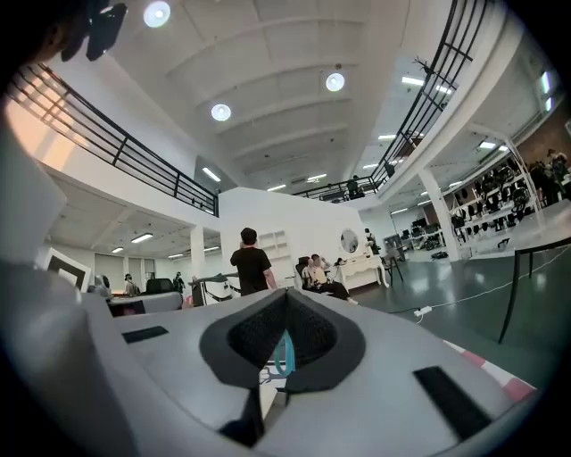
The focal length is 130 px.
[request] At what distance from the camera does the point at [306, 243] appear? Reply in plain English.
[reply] Close to 335 cm.
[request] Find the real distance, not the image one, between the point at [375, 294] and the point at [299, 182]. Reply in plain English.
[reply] They're about 632 cm apart.
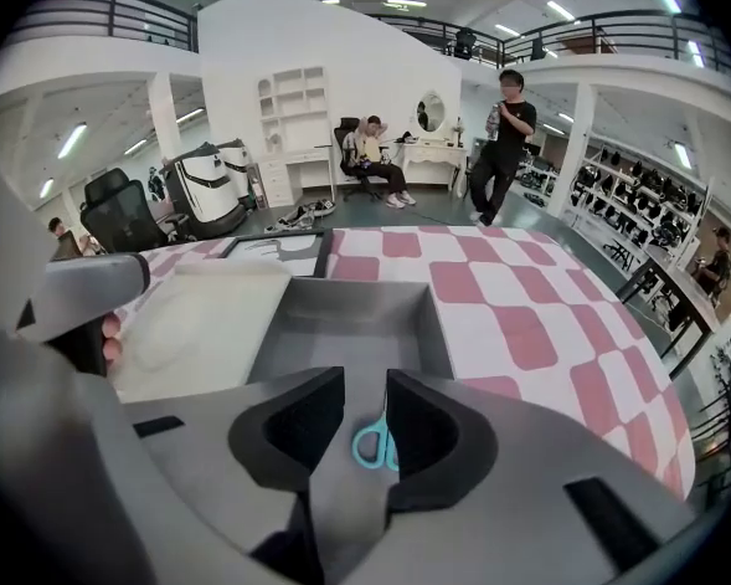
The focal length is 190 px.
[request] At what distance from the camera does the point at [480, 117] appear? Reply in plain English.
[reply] Close to 315 cm.
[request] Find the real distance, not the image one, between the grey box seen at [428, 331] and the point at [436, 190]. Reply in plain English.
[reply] They're about 336 cm apart.
